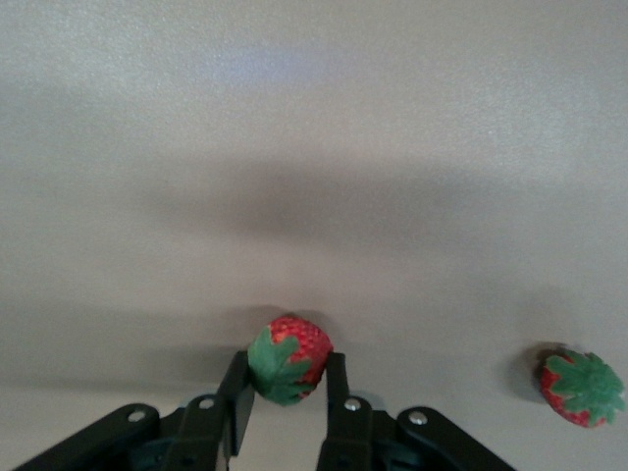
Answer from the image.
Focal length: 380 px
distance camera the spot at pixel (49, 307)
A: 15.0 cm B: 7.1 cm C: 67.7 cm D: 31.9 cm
A
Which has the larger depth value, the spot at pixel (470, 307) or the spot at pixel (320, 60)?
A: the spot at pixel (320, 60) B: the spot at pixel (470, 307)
B
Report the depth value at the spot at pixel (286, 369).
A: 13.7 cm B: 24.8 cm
A
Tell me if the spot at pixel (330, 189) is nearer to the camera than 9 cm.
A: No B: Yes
A
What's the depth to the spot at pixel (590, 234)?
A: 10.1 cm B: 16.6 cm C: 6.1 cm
B
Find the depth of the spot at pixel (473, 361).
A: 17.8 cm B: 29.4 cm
A
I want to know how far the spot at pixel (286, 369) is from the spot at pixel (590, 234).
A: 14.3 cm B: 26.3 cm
A
